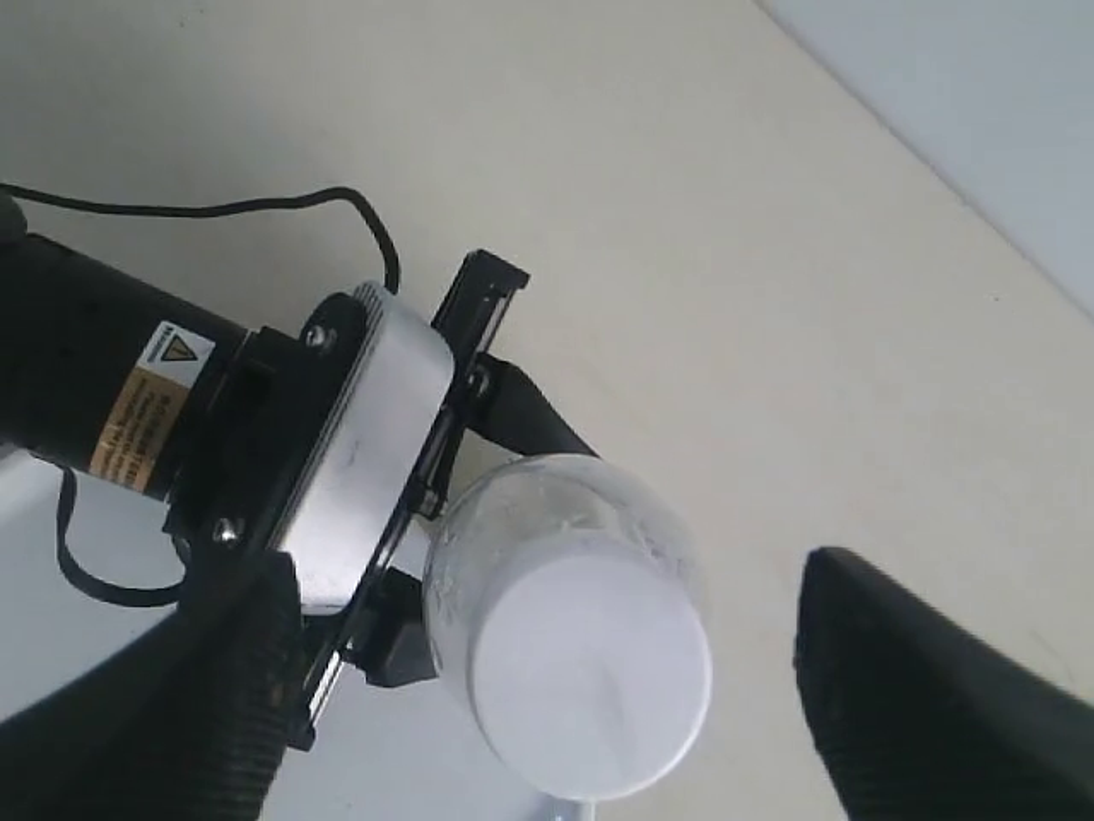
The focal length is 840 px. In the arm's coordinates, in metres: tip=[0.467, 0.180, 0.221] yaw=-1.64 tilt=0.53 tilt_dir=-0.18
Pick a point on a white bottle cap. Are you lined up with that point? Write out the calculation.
White bottle cap: at (564, 685)
Going straight down, the gripper lands at: (542, 599)
Gap right in the image ≈ 0.003 m
Gap up in the image ≈ -0.014 m
Image right, in the arm's axes = (cos(yaw), sin(yaw)) = (cos(-1.64), sin(-1.64)) = (-0.069, -0.998)
Image up, in the arm's axes = (-sin(yaw), cos(yaw)) = (0.998, -0.069)
Move = gap right × image right + gap up × image up = 0.003 × (-0.069, -0.998) + (-0.014) × (0.998, -0.069) = (-0.014, -0.002) m
New position = tip + move = (0.467, 0.180) + (-0.014, -0.002) = (0.453, 0.178) m
Length of the move = √((-0.014)² + (-0.002)²) = 0.014 m
Lined up (within 0.02 m)? 0.014 < 0.02, so yes
